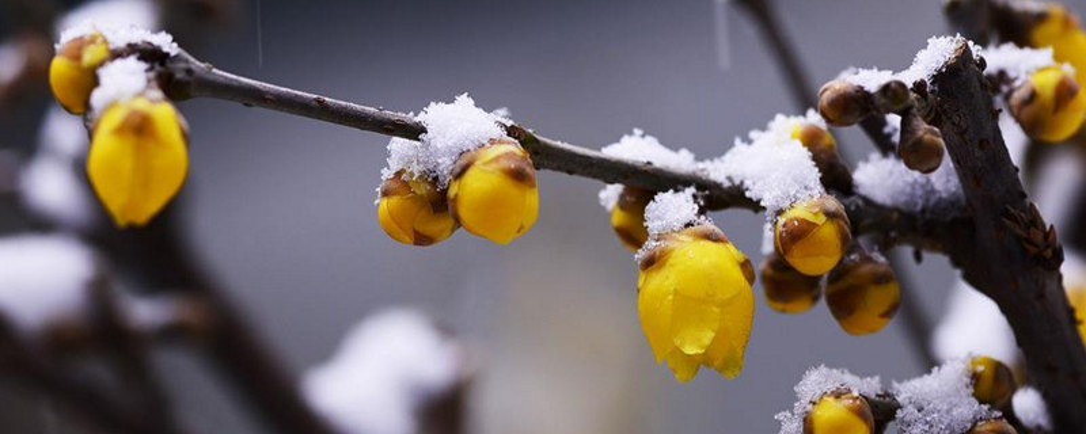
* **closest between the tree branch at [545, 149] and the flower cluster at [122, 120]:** the flower cluster
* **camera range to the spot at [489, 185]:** 17.0 centimeters
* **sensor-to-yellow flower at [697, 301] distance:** 17.0 centimeters
